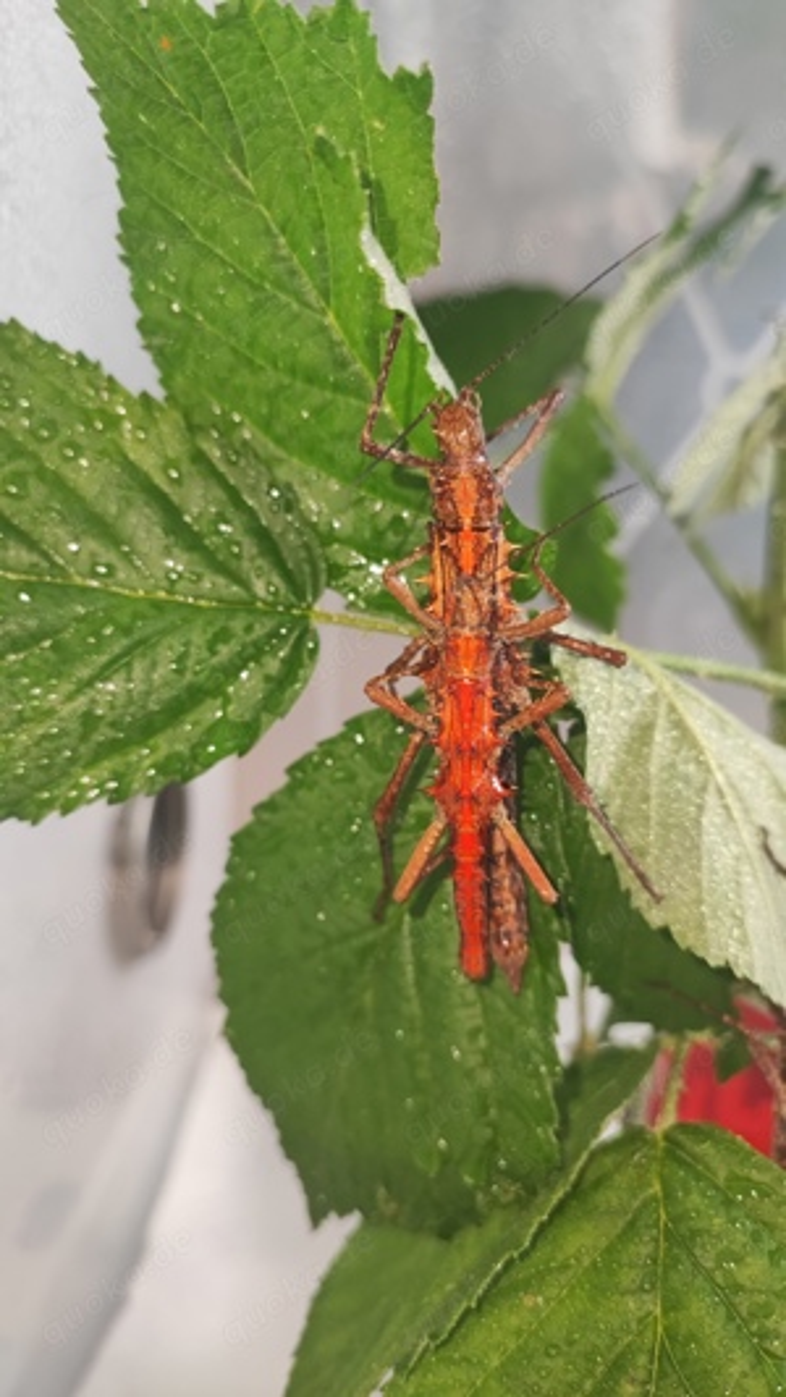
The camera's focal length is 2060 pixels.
How long is the green leaf at x=378, y=1007 from one end to the other?
approx. 58mm
What does the mating stick insect pair measure lengthwise?
approx. 81mm
Report the depth value at the mating stick insect pair.
approx. 247mm
Can I get the width of the mating stick insect pair?
approx. 31mm
Please check if the green leaf at x=378, y=1007's width goes beyond 90mm. True or false?
false
Estimate, in the real 3D scene, the distance from the mating stick insect pair at x=478, y=682 to the green leaf at x=378, y=1007.
approx. 42mm
Find the distance between the green leaf at x=378, y=1007 and the camera.
approx. 251mm
